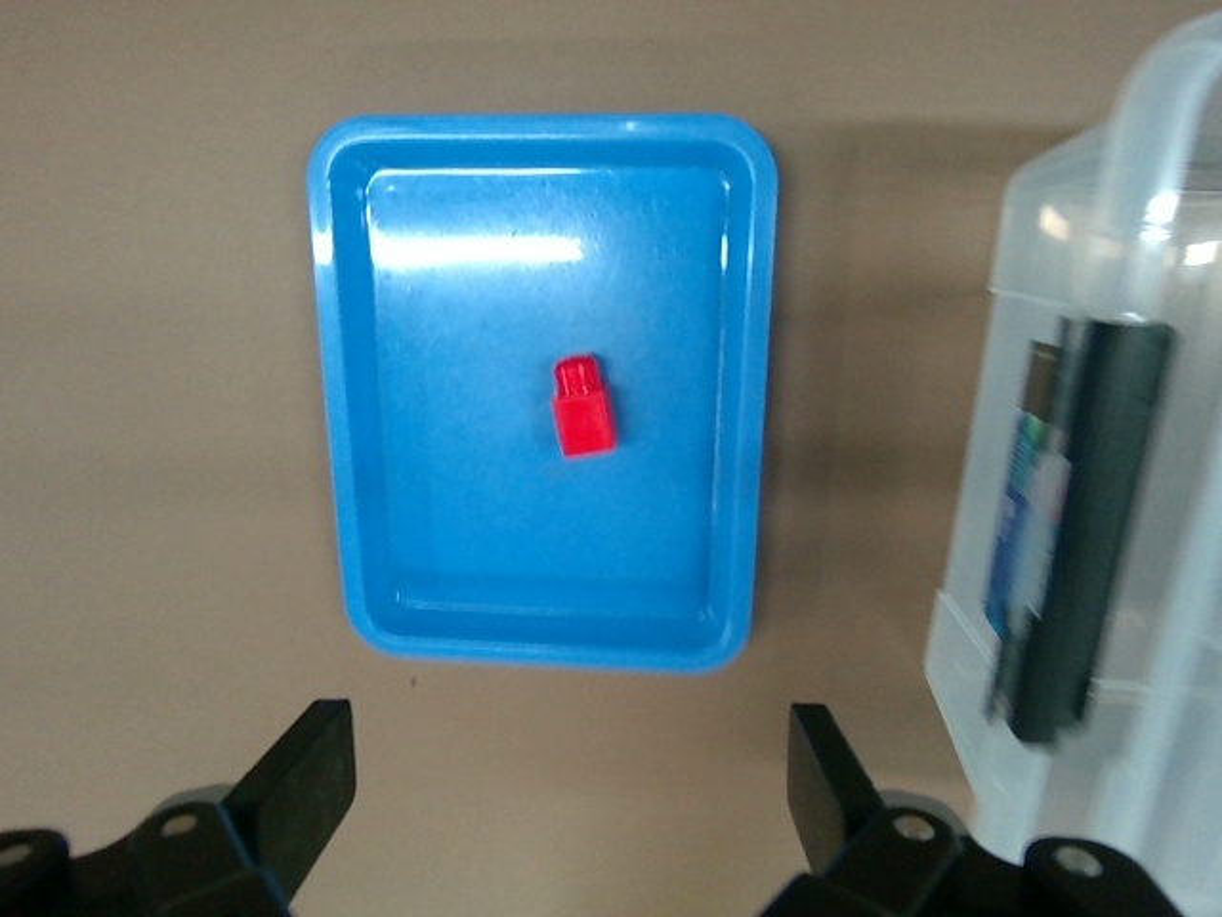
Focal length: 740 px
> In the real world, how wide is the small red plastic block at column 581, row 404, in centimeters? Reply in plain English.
Looks like 3.5 cm.
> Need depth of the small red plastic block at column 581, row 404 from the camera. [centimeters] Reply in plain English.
The small red plastic block at column 581, row 404 sits about 43.8 cm away.
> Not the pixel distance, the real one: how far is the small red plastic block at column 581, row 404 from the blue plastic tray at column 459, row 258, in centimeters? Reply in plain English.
Somewhere around 11.6 cm.
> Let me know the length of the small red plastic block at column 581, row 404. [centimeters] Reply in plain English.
Best guess, 5.8 cm.
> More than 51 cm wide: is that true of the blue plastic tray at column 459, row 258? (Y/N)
N
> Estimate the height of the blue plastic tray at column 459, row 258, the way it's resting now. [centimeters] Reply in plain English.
I'd say 3.0 cm.
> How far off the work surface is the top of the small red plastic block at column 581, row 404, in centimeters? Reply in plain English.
It reaches 3.0 cm.
